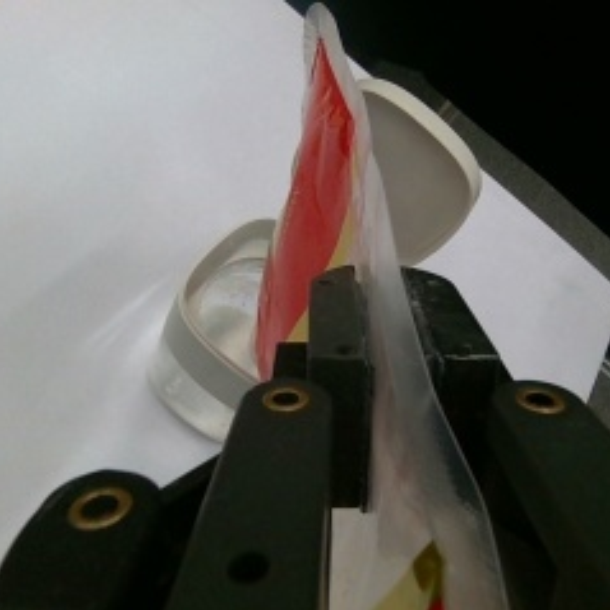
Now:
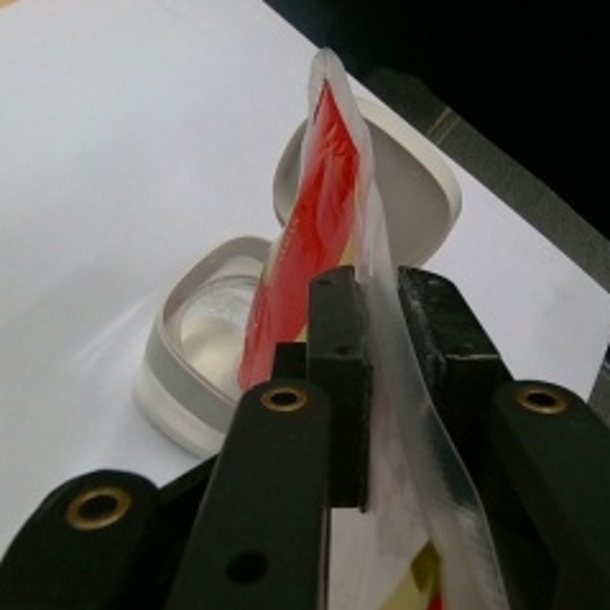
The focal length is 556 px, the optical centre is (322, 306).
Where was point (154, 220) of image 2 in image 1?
[166, 206]
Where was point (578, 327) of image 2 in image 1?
[582, 317]
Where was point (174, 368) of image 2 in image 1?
[194, 347]
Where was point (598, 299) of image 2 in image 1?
[601, 290]
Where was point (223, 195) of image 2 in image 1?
[233, 181]
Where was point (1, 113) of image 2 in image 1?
[13, 97]
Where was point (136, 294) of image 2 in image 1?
[149, 279]
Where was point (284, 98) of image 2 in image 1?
[293, 86]
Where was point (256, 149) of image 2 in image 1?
[266, 136]
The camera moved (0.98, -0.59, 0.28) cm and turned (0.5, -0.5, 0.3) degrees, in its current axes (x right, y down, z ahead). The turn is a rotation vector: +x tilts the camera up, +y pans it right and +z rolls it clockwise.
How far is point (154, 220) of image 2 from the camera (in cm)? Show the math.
Same point in image 1: (166, 206)
Lens distortion: small
Corrected for the turn = (166, 206) rotated by (-0.5, 0.5, -0.3) degrees = (171, 212)
Parallax in x = 171 - 154 = 17 px
Pixels from centre = 171 - 322 = -151 px
Depth = (focal length · move right - pixels from centre · move ahead) / parallax = (556 · 0.98 - (-151) · 0.28) / 17 = (544.88 - (-42.28)) / 17 = 587.16 / 17 = 34.5 cm
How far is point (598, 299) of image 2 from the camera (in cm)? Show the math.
Same point in image 1: (601, 290)
Lens distortion: small
Corrected for the turn = (601, 290) rotated by (-0.5, 0.5, -0.3) degrees = (607, 293)
Parallax in x = 607 - 598 = 9 px, too small to triangulate
Estimated depth ≈ 46.8 cm
